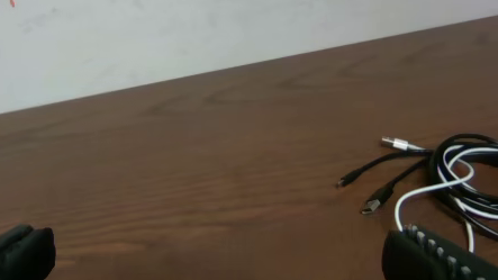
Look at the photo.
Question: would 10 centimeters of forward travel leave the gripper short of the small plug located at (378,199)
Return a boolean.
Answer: True

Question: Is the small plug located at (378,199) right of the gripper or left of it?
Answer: Right

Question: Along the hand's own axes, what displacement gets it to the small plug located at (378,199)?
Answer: Right by 13.6 centimeters; down by 13.0 centimeters; forward by 18.1 centimeters

